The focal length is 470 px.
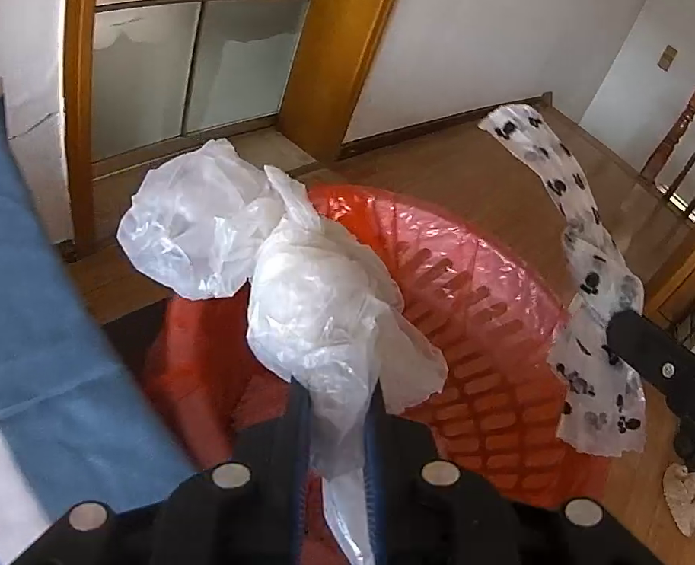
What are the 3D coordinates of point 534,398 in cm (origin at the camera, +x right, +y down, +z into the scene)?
(14.2, 8.8, 32.7)

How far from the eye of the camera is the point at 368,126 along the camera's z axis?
5.789 feet

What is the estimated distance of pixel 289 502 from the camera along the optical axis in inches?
2.79

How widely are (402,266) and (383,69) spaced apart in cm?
141.3

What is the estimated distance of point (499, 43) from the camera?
209.3cm

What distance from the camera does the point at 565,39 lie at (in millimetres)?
2745

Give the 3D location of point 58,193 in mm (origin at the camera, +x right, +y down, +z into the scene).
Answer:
(-658, -201, 911)

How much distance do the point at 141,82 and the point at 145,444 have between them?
4.367 ft

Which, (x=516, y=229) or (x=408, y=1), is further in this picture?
(x=516, y=229)

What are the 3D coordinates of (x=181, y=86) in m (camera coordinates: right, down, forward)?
(-0.522, -0.619, 1.322)

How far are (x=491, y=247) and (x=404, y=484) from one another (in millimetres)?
297

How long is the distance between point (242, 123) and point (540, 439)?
160.9 cm

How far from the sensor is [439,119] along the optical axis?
2195 millimetres

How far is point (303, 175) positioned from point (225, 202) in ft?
5.096

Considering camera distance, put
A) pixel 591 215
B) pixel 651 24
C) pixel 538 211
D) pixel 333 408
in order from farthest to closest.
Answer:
1. pixel 651 24
2. pixel 538 211
3. pixel 591 215
4. pixel 333 408

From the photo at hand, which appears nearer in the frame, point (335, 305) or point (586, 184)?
point (335, 305)

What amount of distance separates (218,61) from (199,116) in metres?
0.211

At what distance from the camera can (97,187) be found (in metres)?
1.277

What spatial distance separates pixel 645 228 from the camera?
258.5cm

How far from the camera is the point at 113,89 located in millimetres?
1139

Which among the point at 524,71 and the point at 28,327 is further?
the point at 524,71

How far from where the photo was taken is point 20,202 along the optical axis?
0.224m

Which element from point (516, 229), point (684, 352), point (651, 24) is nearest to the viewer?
point (684, 352)
